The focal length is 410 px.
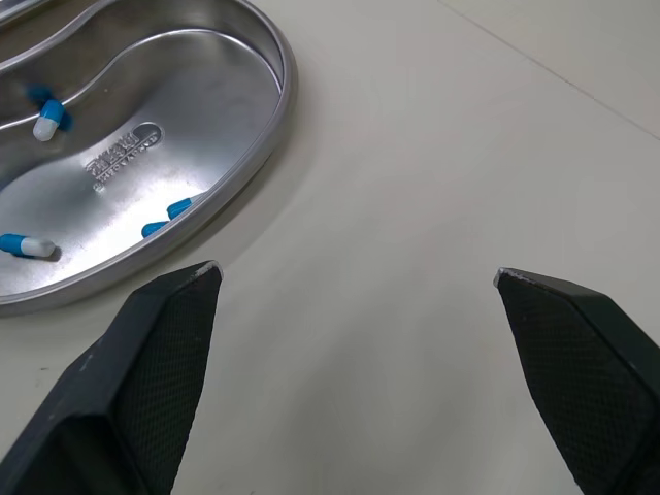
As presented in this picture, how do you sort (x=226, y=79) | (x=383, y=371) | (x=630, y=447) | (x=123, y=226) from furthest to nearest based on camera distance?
(x=226, y=79)
(x=123, y=226)
(x=383, y=371)
(x=630, y=447)

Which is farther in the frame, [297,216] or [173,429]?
[297,216]

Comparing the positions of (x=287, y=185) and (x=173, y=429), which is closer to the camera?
(x=173, y=429)

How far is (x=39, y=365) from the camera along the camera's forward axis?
0.473 ft

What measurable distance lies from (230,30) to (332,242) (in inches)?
5.07

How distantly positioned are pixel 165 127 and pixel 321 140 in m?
0.075

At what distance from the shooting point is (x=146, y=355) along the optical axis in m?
0.061

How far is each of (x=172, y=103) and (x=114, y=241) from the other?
7.6 cm

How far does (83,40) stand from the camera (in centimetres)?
18.1

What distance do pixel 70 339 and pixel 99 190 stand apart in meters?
0.066

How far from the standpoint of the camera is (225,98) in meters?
0.198

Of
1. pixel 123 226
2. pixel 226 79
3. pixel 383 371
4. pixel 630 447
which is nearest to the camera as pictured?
pixel 630 447

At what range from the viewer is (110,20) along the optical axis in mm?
186

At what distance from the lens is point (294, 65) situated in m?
0.175

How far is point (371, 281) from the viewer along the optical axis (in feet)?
0.521

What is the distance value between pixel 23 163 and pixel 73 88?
42 mm

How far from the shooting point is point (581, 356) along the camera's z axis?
0.226 feet

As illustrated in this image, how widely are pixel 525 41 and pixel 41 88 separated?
250 mm

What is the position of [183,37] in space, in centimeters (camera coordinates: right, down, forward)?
(-7.4, -10.9, 20.4)

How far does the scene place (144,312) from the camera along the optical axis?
0.067 m

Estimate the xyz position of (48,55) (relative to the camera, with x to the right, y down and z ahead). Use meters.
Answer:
(-0.121, -0.085, 0.173)

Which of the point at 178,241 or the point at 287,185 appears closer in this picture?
the point at 178,241

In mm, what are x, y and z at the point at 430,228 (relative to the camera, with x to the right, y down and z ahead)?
(44, -9, 170)
